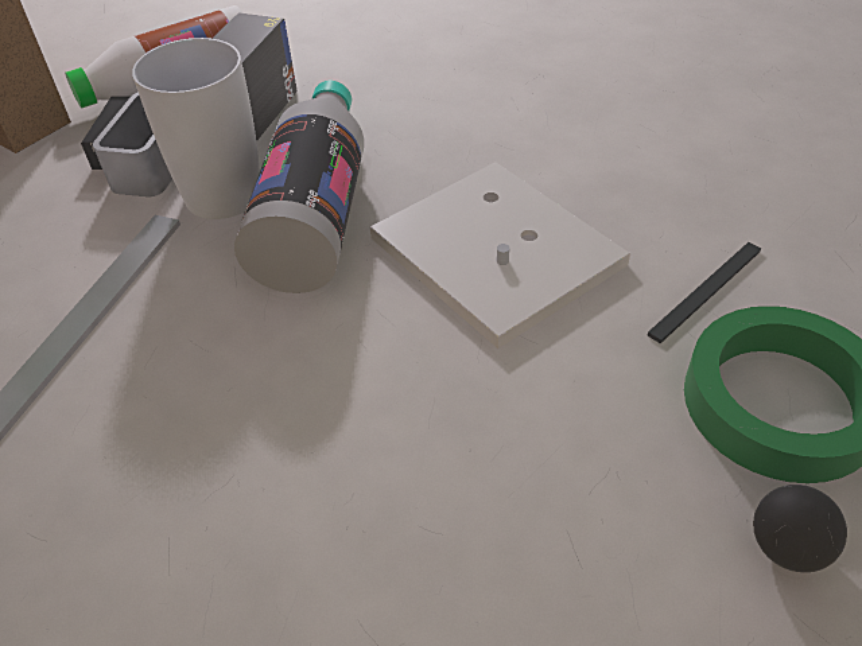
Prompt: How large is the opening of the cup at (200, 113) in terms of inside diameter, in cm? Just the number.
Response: 6.6

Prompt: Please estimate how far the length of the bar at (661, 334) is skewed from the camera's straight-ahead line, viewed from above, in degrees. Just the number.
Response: 48

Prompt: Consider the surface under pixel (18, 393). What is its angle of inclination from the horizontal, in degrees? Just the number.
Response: 0

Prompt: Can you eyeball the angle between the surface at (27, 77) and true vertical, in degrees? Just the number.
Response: 0

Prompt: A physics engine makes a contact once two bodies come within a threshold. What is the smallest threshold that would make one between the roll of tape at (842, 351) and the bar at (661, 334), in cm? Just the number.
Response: 2.1

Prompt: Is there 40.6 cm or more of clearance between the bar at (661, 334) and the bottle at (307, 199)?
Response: no

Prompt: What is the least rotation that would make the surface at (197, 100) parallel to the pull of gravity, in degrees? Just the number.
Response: 0

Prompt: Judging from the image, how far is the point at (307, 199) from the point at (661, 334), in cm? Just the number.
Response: 22.8

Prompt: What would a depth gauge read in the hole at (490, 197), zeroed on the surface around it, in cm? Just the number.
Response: 0.8

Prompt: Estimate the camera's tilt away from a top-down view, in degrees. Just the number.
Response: 43

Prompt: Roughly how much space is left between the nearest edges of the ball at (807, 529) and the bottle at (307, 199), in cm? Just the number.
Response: 27.3

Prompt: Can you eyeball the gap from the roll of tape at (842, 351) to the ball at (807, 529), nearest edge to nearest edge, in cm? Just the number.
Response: 1.9

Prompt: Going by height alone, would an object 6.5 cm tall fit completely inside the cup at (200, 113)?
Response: yes

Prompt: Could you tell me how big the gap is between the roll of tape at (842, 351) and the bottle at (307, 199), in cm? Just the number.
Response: 21.6

